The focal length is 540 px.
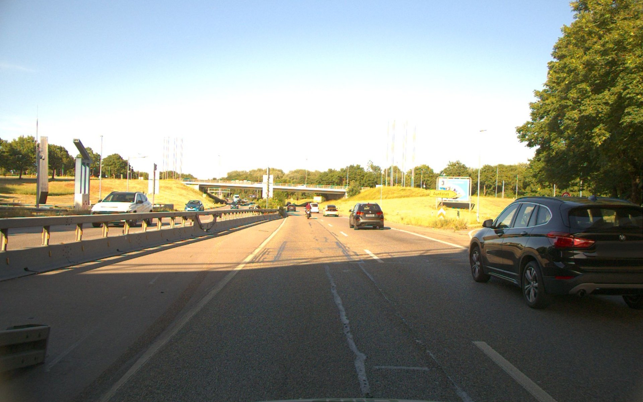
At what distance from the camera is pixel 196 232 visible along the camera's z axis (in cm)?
2096

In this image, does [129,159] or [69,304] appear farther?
[129,159]

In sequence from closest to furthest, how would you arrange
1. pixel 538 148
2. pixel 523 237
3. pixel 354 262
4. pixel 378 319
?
pixel 378 319, pixel 523 237, pixel 354 262, pixel 538 148

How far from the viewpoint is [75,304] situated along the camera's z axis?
7.43 m

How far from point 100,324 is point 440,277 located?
6.88 metres

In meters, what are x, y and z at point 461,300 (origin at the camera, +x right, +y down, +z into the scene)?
(2.14, 1.56, 8.60)

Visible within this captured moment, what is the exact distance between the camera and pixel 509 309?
26.0ft

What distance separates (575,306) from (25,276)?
8504mm

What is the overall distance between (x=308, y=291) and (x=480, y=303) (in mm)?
2863

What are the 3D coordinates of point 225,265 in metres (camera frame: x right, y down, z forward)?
(-2.40, 1.54, 12.83)

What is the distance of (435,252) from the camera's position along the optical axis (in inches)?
683

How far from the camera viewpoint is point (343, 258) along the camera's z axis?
49.9ft

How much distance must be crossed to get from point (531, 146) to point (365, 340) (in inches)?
1725

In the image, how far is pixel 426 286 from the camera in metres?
9.97

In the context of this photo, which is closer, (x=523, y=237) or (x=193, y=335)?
(x=193, y=335)

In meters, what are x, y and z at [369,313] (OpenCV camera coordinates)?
(0.60, 1.55, 7.56)

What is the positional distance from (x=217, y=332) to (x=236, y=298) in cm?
220

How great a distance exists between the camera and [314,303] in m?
8.29

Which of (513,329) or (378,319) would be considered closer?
(513,329)

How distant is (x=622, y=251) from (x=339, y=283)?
16.7ft

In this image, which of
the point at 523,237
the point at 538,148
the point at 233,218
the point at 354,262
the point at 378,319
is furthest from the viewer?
the point at 538,148

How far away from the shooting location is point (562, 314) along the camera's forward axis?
7.14m

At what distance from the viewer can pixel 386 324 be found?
6.89 meters
